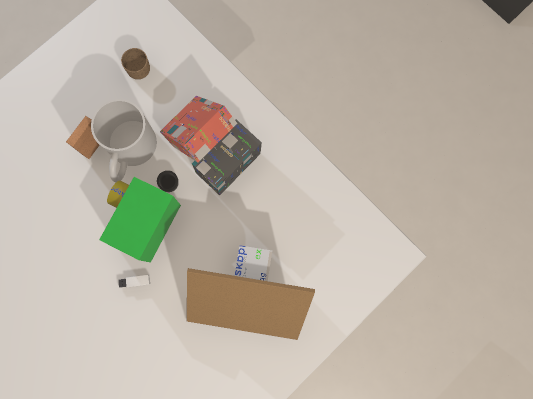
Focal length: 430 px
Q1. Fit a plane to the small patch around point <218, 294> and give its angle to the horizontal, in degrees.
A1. 54

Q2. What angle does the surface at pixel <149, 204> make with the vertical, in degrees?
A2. 90

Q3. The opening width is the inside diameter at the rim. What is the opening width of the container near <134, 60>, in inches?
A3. 1.5

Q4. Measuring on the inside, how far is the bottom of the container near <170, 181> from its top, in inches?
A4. 0.6

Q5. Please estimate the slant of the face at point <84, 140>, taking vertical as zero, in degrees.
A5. 1

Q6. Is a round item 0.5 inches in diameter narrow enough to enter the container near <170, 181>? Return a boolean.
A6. True

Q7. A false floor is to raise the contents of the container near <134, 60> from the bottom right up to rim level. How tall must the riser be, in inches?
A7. 0.8

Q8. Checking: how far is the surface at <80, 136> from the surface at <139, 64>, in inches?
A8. 6.6

